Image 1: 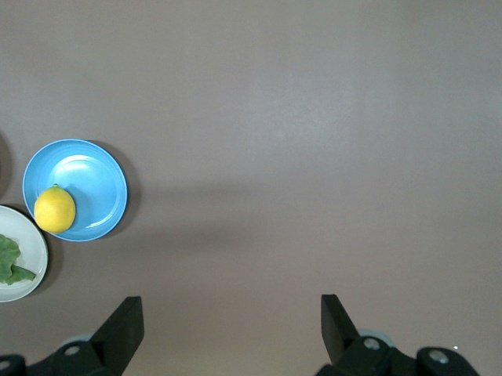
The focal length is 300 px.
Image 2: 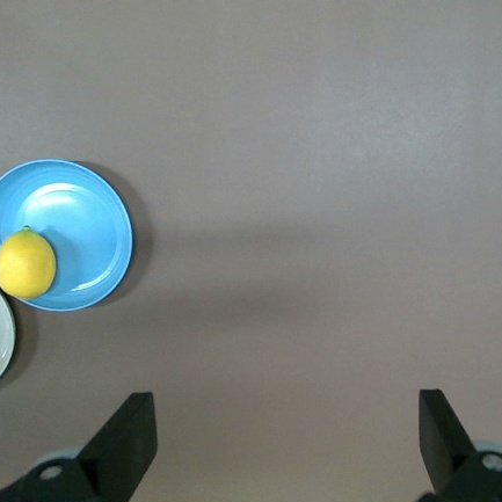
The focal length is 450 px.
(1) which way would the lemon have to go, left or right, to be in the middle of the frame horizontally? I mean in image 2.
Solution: right
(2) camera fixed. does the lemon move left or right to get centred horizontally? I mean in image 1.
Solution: right
